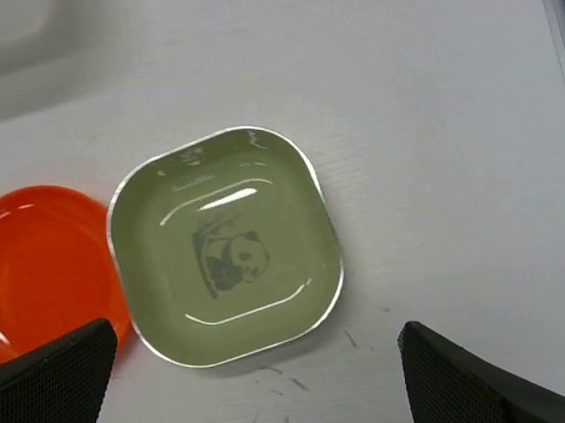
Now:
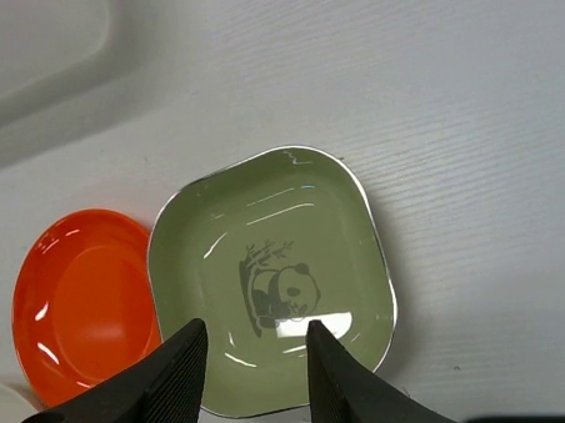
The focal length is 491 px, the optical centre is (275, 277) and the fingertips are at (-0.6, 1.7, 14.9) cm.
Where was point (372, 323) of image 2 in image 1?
[318, 280]
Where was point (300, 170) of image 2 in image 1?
[252, 149]
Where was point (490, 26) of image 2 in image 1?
[401, 36]
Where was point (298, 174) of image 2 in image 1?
[250, 152]
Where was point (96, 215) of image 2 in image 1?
[49, 190]
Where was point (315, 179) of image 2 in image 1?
[265, 157]
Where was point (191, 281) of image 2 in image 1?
[149, 249]
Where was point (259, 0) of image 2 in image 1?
out of view
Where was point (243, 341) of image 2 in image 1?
[198, 302]
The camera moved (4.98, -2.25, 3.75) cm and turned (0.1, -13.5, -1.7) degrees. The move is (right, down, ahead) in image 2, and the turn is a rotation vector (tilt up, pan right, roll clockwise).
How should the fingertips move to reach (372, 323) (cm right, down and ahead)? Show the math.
Same point in image 1: (318, 280)
Lens distortion: small
Without the rotation = (318, 280) rotated by (-0.1, 13.5, 1.7) degrees = (439, 284)
Shift in x = 439 − 372 = 67 px
Pixels from centre = 439 − 275 = 164 px
Depth = (focal length × move right − pixels from centre × move ahead) ÷ shift = (491 × 4.98 − 164 × 3.75) ÷ 67 = (2445.18 − 615) ÷ 67 = 1830.18 ÷ 67 = 27.3 cm
Right of the camera = (x − centre x) × depth ÷ focal length = (372 − 275) × 27.3 ÷ 491 = 5.4 cm
Down from the camera = (y − centre y) × depth ÷ focal length = (323 − 277) × 27.3 ÷ 491 = 2.6 cm
From the fingertips = (right, down, depth) − fingertips = (5.4, 2.6, 27.3) − (-0.6, 1.7, 14.9) = (6.0, 0.9, 12.4) cm
Would the fingertips close on that exact spot? no
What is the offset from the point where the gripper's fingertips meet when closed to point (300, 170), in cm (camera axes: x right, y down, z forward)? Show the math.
Same point in image 1: (252, 149)
Lens distortion: small
Without the rotation = (252, 149) rotated by (-0.1, 13.5, 1.7) degrees = (373, 149)
Shift in x = 373 − 300 = 73 px
Pixels from centre = 373 − 275 = 98 px
Depth = (focal length × move right − pixels from centre × move ahead) ÷ shift = (491 × 4.98 − 98 × 3.75) ÷ 73 = (2445.18 − 367.5) ÷ 73 = 2077.68 ÷ 73 = 28.5 cm
Right of the camera = (x − centre x) × depth ÷ focal length = (300 − 275) × 28.5 ÷ 491 = 1.5 cm
Down from the camera = (y − centre y) × depth ÷ focal length = (170 − 277) × 28.5 ÷ 491 = -6.2 cm
From the fingertips = (right, down, depth) − fingertips = (1.5, -6.2, 28.5) − (-0.6, 1.7, 14.9) = (2.1, -7.9, 13.6) cm
Would the fingertips close on that exact spot? no
